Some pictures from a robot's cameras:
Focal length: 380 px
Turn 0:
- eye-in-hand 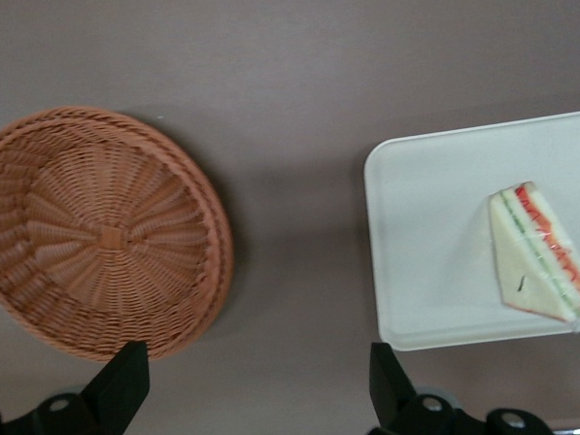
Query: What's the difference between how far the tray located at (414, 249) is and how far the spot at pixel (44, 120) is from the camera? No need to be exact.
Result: The tray located at (414, 249) is farther from the camera than the spot at pixel (44, 120) by 8 cm.
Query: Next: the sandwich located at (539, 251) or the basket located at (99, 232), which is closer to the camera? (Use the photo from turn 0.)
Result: Between the basket located at (99, 232) and the sandwich located at (539, 251), the nearer to the camera turns out to be the sandwich.
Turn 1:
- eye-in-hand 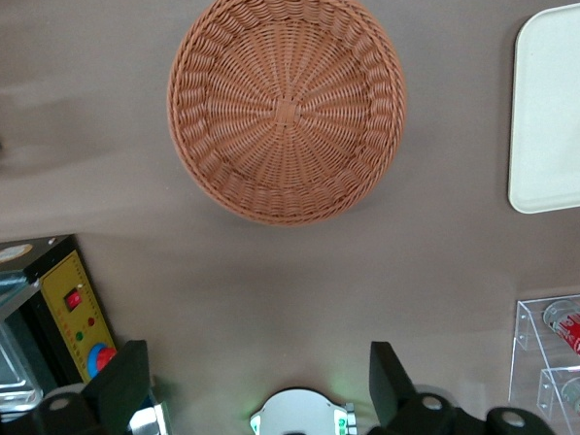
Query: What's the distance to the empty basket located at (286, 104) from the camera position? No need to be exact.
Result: The depth at the empty basket located at (286, 104) is 50 cm.
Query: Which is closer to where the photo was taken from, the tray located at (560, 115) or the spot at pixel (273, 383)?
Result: Looking at the tray located at (560, 115) and the spot at pixel (273, 383), the camera sits closer to the tray located at (560, 115).
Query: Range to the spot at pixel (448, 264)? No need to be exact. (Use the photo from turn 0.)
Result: The spot at pixel (448, 264) sits 45 cm from the camera.
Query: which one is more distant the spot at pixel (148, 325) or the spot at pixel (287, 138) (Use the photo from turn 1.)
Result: Of the pair the spot at pixel (148, 325) and the spot at pixel (287, 138), the one farther out is the spot at pixel (148, 325).
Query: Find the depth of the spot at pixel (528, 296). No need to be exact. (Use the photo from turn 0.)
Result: The z-distance from the camera to the spot at pixel (528, 296) is 39 cm.
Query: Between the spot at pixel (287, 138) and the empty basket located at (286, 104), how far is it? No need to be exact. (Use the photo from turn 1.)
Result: The segment joining the empty basket located at (286, 104) and the spot at pixel (287, 138) has a length of 4 cm.
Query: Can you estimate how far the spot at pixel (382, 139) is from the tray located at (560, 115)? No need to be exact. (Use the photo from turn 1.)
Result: The Euclidean distance from the tray located at (560, 115) to the spot at pixel (382, 139) measures 25 cm.
